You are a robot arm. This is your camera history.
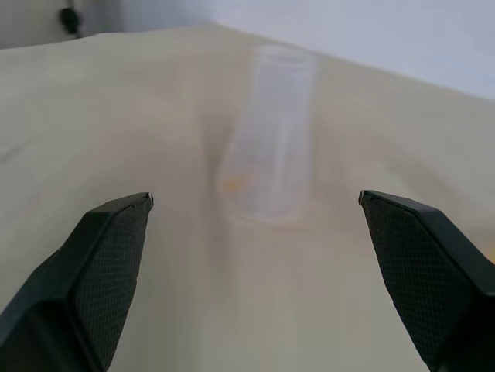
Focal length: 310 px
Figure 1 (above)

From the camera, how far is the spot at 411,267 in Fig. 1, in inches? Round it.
3 inches

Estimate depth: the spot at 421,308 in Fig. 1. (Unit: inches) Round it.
3 inches

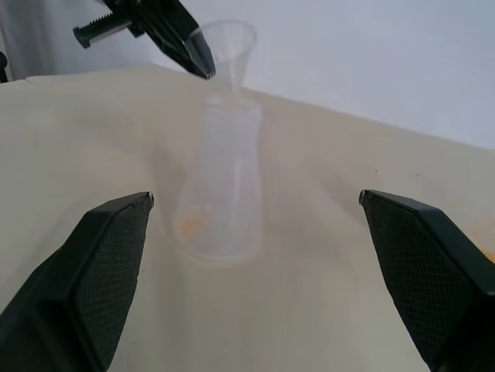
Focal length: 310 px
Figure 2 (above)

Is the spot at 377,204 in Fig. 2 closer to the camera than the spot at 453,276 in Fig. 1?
Nope

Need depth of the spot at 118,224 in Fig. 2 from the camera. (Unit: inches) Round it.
3 inches

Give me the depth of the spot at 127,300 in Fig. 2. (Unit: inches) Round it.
3 inches

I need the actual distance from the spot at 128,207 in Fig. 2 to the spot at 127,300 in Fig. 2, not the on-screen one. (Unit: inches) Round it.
1 inch

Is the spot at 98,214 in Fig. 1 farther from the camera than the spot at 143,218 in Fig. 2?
Nope

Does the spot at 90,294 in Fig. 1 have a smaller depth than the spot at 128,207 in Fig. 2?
Yep

